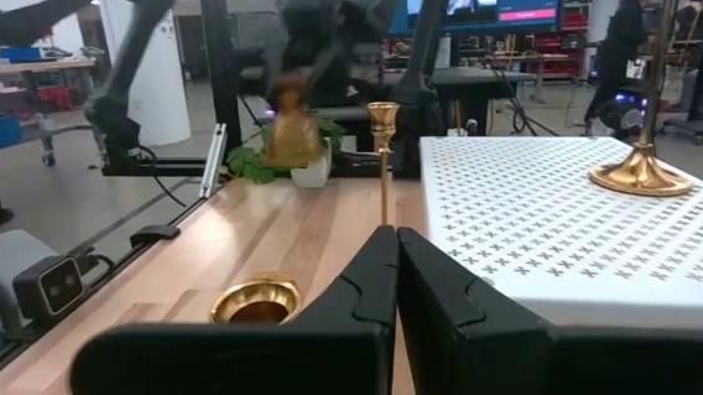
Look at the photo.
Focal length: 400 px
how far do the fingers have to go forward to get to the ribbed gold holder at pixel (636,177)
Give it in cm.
18.7 cm.

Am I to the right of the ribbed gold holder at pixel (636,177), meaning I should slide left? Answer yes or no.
No.

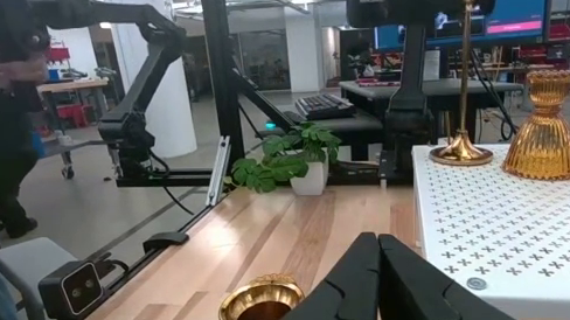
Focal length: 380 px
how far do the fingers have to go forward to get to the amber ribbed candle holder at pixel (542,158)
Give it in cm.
22.5 cm.

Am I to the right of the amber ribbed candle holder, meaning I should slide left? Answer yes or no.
No.

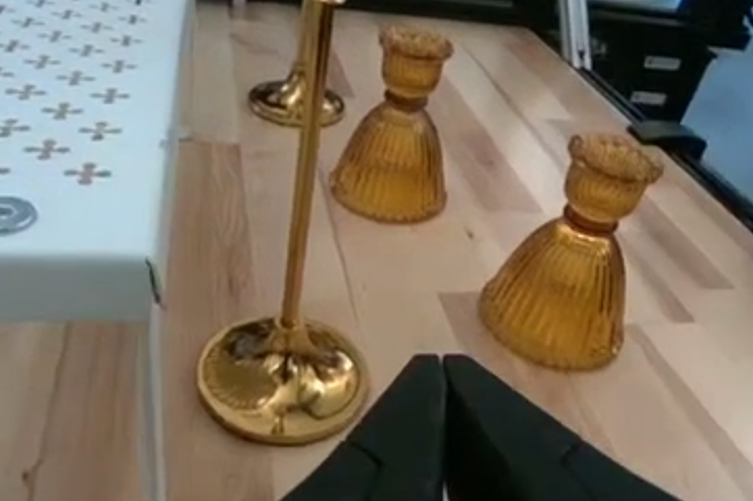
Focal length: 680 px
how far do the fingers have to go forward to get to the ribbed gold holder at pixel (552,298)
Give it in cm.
19.2 cm.

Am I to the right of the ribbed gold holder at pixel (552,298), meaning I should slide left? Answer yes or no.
No.

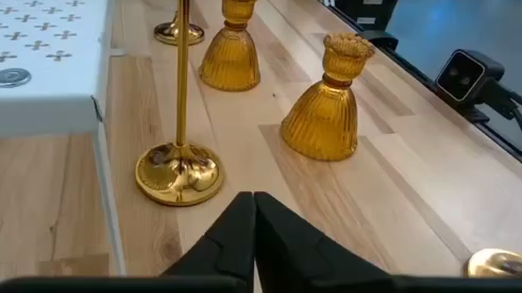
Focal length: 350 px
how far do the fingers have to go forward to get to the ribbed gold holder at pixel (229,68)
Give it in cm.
29.5 cm.

